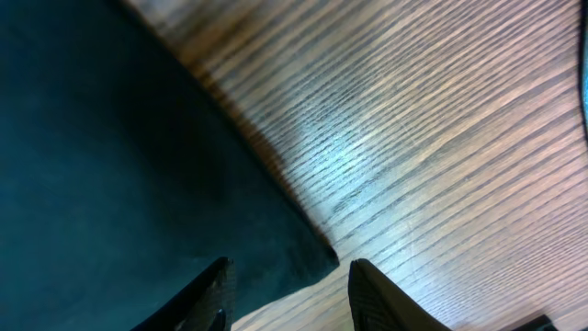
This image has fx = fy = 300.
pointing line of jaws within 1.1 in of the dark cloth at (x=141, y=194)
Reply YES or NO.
NO
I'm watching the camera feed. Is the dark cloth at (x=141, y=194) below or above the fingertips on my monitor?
above
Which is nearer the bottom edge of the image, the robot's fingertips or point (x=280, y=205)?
the robot's fingertips
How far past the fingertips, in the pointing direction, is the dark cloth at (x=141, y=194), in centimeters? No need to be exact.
3 cm
